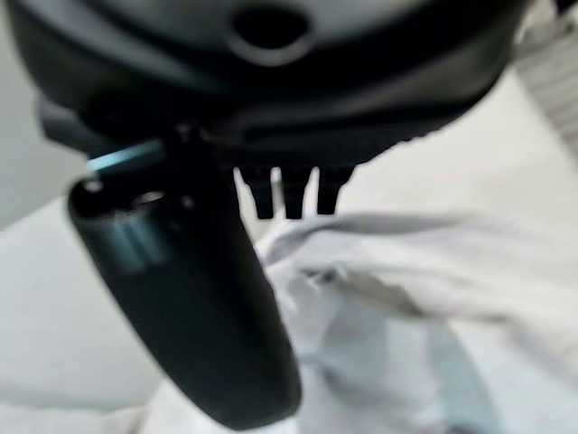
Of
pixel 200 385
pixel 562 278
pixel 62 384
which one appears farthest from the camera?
pixel 62 384

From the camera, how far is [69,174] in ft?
1.90

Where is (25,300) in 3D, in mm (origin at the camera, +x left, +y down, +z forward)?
(394, 111, 406)

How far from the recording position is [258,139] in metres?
0.07

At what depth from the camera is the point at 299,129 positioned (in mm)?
64

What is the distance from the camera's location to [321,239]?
0.34 meters

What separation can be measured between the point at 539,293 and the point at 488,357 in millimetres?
51

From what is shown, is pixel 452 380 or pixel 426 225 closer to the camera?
pixel 452 380

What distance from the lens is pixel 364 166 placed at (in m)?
0.41

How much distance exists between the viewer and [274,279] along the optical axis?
337 millimetres

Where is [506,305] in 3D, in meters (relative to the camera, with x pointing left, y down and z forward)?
(-0.137, 0.049, 0.171)

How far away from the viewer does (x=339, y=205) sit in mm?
369

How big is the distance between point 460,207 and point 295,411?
21.9cm

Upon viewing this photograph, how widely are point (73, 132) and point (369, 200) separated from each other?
1.028 ft

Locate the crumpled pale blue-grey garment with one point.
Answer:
(406, 299)

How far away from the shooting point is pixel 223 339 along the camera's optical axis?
0.267 feet

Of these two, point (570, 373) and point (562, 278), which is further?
point (562, 278)

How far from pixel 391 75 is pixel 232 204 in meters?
0.05
